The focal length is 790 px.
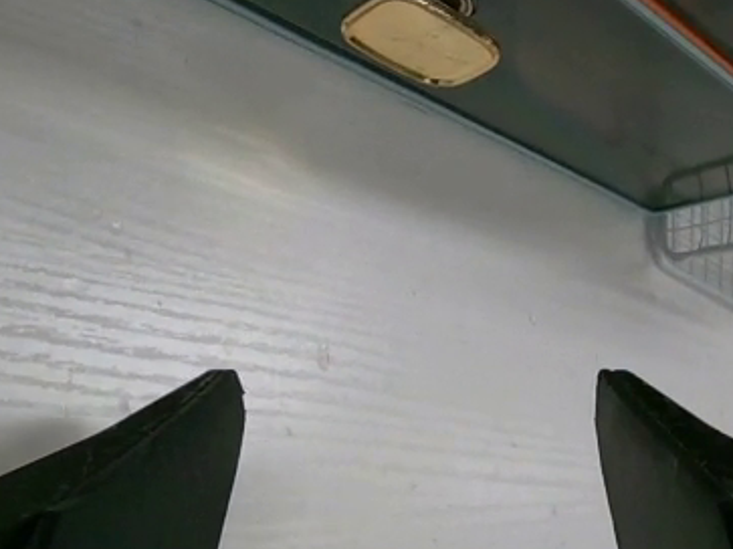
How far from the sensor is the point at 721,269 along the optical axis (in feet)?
1.176

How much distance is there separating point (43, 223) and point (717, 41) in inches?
6.73

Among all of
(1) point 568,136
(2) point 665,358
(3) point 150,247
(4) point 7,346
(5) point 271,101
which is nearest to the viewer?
(4) point 7,346

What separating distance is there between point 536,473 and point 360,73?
14.0 centimetres

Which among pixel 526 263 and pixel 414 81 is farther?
pixel 526 263

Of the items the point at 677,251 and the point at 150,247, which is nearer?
the point at 150,247

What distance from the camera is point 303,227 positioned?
21.7cm

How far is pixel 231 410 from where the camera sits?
0.145 meters

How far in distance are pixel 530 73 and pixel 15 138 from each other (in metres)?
0.136

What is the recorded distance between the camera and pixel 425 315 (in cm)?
23.9

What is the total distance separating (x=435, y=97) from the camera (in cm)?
25.1

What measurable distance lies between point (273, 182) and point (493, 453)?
10.9cm

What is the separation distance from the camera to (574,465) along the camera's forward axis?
271mm

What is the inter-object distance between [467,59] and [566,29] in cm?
2.9

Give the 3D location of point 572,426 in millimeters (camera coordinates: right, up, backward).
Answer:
(73, -54, -274)

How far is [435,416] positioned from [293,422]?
0.050 metres

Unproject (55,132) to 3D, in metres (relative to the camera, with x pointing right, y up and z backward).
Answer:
(-0.067, 0.031, -0.180)

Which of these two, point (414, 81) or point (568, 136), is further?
point (568, 136)

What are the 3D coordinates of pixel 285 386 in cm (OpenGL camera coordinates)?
(-2.0, -2.9, -20.5)

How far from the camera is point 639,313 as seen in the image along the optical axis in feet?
1.024

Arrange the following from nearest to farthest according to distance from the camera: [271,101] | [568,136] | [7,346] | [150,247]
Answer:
[7,346], [150,247], [271,101], [568,136]

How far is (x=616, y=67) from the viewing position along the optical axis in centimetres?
21.9

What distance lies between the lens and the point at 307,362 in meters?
0.210
